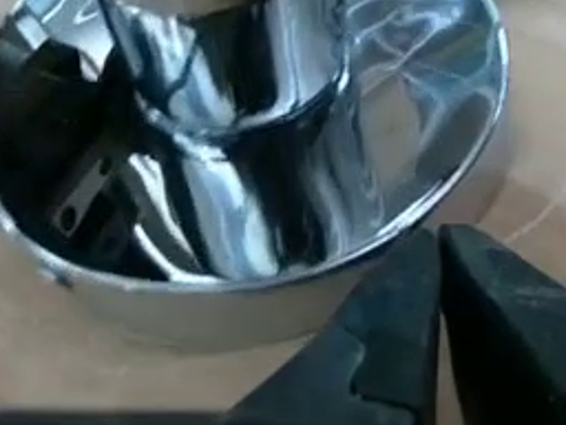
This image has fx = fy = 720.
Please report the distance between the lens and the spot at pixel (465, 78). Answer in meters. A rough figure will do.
0.12 meters
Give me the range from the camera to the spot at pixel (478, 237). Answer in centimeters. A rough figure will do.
10 centimeters
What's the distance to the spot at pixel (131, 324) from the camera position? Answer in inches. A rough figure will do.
5 inches
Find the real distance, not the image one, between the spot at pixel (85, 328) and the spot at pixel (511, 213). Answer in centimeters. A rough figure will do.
8 centimeters
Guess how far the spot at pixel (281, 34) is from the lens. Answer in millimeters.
95 millimeters
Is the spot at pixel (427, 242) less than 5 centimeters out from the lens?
no
